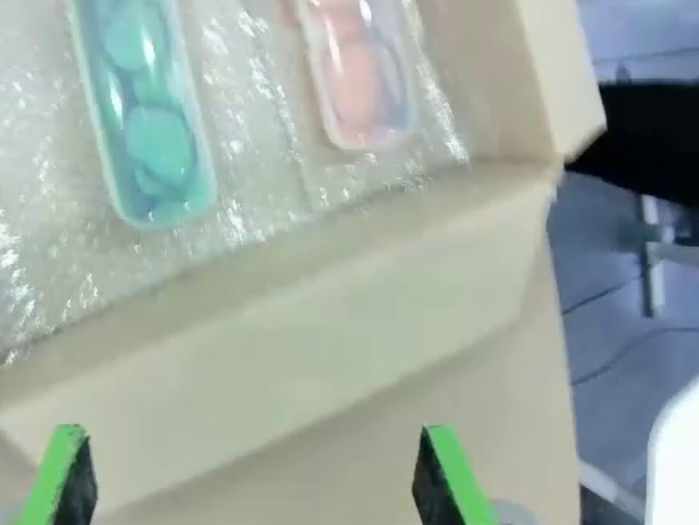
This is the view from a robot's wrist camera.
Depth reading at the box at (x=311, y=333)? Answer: The box at (x=311, y=333) sits about 31.2 centimeters away.
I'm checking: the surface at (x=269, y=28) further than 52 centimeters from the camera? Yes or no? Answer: No
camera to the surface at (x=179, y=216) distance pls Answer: 33.1 centimeters from the camera.
